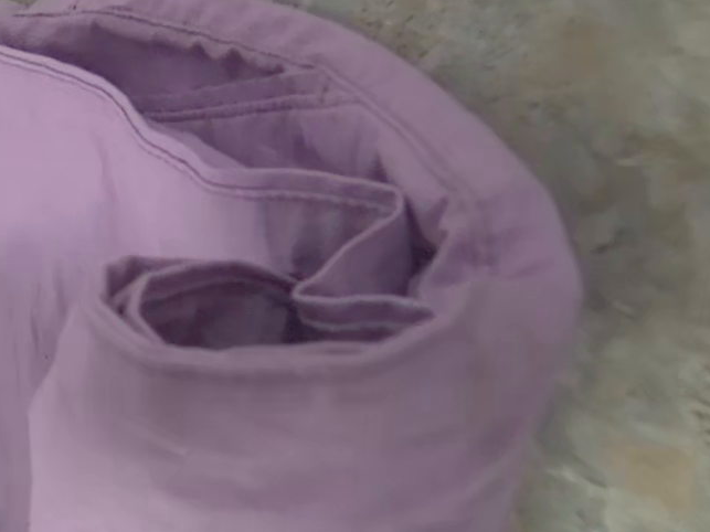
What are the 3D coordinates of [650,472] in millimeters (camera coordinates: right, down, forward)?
(46, 32, 145)

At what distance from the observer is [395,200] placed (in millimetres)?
148

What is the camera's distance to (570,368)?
0.151 meters

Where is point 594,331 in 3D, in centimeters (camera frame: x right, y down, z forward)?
(3.8, 1.1, 14.8)

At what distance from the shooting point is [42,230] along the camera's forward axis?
0.224m

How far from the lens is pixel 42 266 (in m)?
0.228

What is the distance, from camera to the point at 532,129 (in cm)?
15.0

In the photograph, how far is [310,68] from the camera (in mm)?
167

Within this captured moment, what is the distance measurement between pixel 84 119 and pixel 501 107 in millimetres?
108

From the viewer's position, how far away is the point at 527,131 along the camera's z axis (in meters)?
0.151

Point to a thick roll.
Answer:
(234, 463)

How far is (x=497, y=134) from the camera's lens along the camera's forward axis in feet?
0.506
